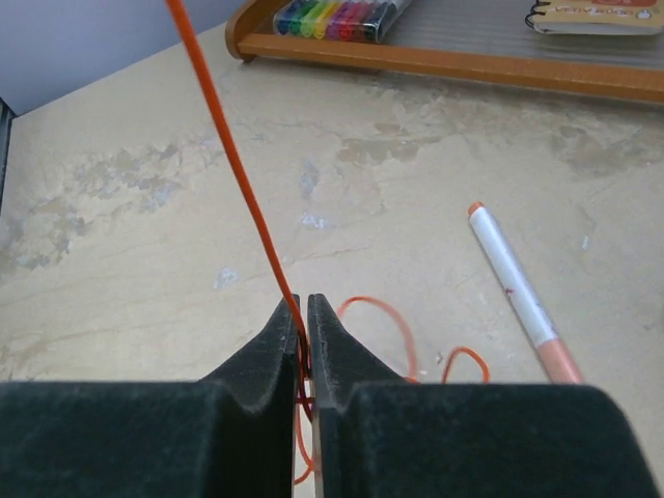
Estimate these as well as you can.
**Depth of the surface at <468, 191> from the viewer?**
I'd say 29.2 cm.

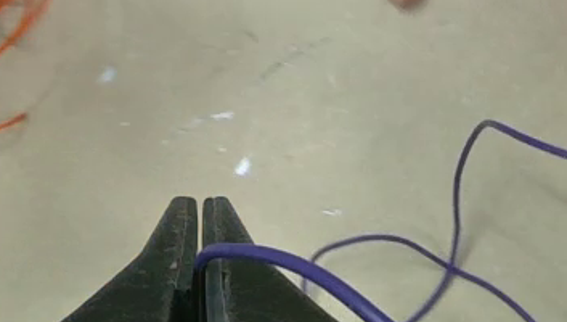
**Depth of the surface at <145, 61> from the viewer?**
I'd say 27.9 cm.

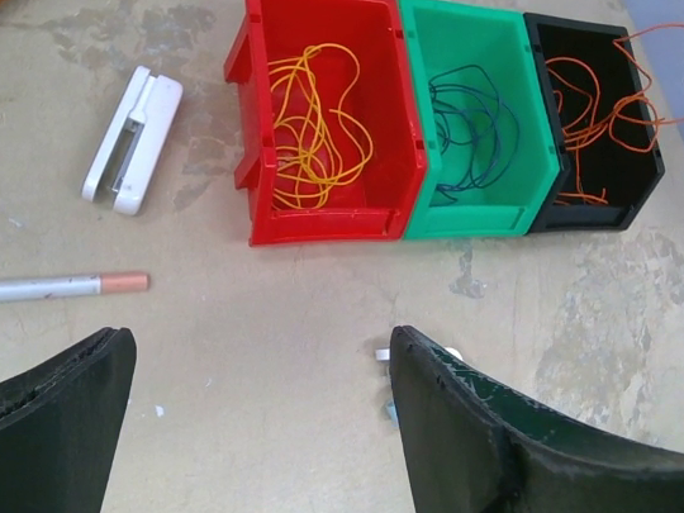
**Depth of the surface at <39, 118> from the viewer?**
I'd say 35.8 cm.

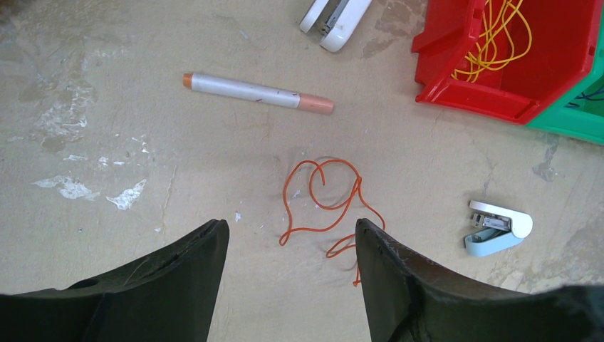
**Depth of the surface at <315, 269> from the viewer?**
I'd say 28.5 cm.

